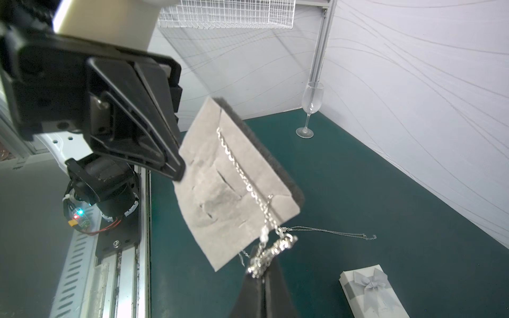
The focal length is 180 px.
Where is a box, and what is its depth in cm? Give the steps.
Pixel: (370, 294)
Endpoints: (350, 305), (392, 287)
Size in the image = √((392 - 350)² + (305 - 287)²) = 46 px
Real size ≈ 8.1 cm
Depth = focal length · real size / size in the image = 180 · 8.1 / 46 = 31.7 cm
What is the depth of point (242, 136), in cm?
9.0
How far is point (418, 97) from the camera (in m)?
0.51
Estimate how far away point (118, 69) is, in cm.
10.8
